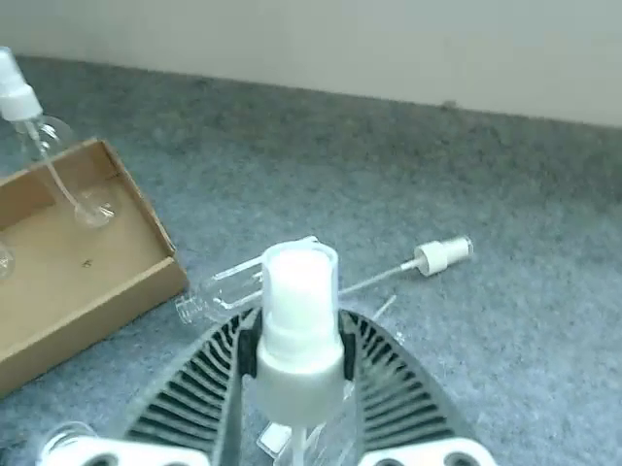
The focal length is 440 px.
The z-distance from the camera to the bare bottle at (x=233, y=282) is 13 inches.
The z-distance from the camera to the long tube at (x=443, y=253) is 13 inches.
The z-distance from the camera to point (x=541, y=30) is 14 inches.
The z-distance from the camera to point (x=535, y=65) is 15 inches.
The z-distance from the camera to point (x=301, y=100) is 18 inches.
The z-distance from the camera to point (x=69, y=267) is 14 inches.
